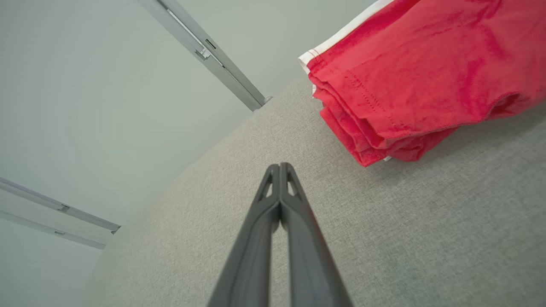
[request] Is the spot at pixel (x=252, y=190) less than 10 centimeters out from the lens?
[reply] No
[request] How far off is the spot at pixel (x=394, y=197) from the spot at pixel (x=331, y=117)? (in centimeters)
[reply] Approx. 7.3 centimeters
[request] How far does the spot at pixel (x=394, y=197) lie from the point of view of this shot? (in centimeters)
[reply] Approx. 15.2 centimeters
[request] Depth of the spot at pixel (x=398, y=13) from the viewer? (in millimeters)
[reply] Approx. 188 millimeters
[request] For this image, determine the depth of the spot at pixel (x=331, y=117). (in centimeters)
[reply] Approx. 15.0 centimeters
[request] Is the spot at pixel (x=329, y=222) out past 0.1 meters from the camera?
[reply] Yes
